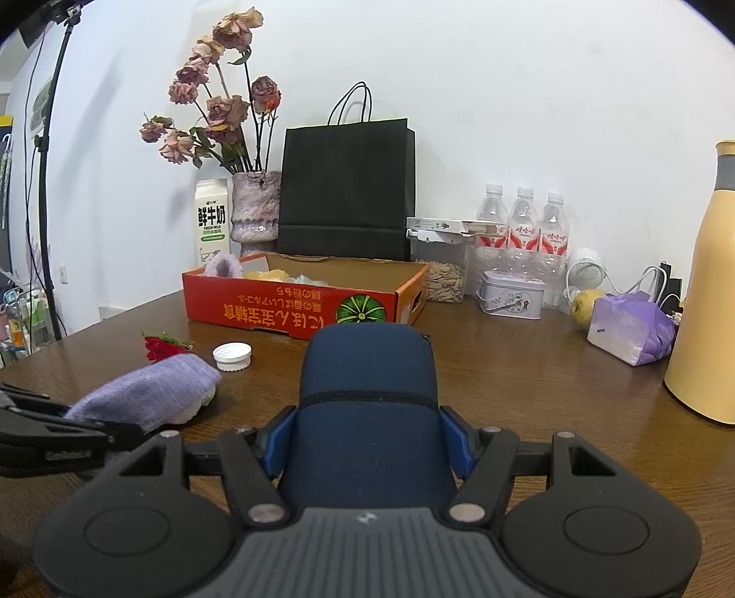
distance from camera to the spot at <500, 384>, in centimeters? Return JSON.
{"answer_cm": 32.2}

Pick the nearer of the spot at <277, 441> and the spot at <546, 73>. Return JSON.
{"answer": "spot at <277, 441>"}

depth of the spot at <326, 76>
(in centimeters) Return JSON.
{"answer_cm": 60.2}

From the camera's point of view, is the spot at <246, 391> more than 20 cm away? Return JSON.
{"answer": true}

